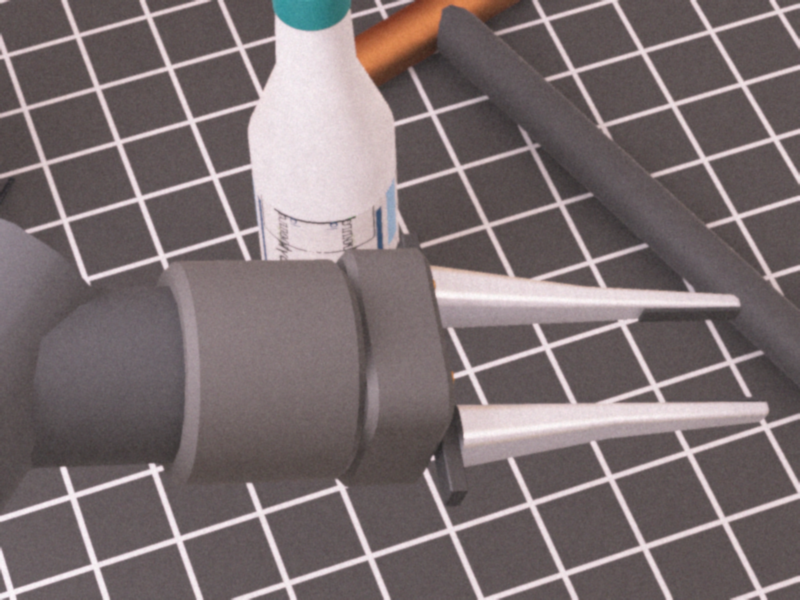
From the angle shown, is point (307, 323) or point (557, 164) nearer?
point (307, 323)

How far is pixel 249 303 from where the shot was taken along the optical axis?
0.74m

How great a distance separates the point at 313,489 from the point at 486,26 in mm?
264

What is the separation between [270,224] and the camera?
3.300 feet

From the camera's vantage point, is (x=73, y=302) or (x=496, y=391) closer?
(x=73, y=302)

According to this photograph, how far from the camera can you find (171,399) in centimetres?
73.4

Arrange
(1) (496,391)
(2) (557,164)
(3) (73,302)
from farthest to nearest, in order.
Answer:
(2) (557,164) → (1) (496,391) → (3) (73,302)

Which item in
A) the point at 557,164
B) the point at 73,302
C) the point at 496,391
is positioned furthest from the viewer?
the point at 557,164

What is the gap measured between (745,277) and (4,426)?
457 mm

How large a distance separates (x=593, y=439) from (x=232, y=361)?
13.1 cm

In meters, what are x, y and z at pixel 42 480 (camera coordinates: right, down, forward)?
(-0.156, 0.079, 1.052)

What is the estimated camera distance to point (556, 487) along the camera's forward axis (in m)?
1.04

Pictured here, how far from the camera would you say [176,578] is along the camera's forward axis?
1022mm

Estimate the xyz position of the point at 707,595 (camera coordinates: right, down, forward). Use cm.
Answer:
(12.9, 12.4, 101.2)

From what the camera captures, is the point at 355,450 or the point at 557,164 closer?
the point at 355,450

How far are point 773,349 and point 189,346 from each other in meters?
0.40

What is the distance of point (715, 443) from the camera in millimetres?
1056

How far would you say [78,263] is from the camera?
1122 mm

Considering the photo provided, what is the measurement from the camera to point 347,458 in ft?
2.48

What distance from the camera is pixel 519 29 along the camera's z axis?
3.941 feet

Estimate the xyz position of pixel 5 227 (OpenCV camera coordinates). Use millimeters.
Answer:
(-120, -22, 730)

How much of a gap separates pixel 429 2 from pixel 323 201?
0.23 meters

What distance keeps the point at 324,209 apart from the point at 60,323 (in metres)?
0.27
